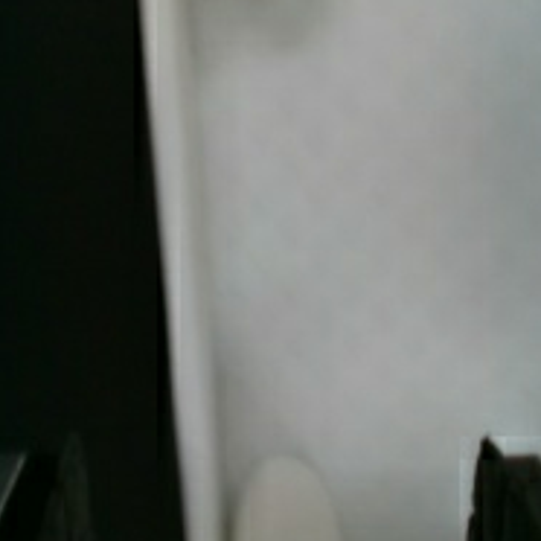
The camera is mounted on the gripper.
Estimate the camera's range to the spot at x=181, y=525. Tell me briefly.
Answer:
Maybe 161 millimetres.
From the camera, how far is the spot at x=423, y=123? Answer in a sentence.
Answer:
Its depth is about 135 millimetres.
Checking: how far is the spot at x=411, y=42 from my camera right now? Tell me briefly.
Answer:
Maybe 131 millimetres.
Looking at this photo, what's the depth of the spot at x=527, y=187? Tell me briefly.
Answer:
Roughly 139 millimetres.
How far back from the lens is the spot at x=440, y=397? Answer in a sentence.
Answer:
That's 150 millimetres.
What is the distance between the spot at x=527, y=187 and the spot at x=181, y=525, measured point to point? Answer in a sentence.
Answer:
I'd say 127 millimetres.
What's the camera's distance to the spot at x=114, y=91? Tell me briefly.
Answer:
Around 135 millimetres.
